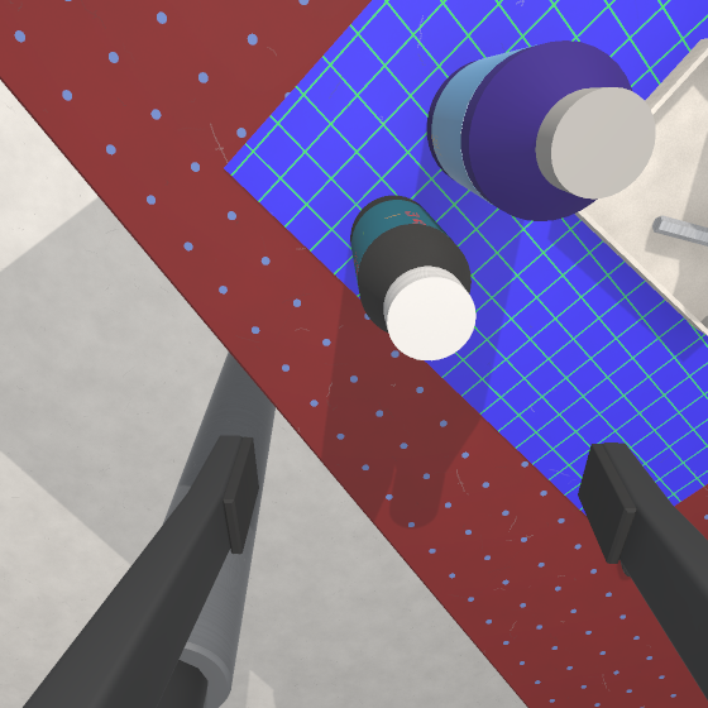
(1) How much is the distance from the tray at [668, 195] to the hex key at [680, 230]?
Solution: Best guess: 2.0 cm.
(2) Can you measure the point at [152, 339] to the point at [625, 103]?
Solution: Roughly 91.3 cm.
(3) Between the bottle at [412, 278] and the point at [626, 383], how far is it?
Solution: ~21.9 cm
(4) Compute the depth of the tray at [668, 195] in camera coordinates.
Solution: Estimated at 29.2 cm.
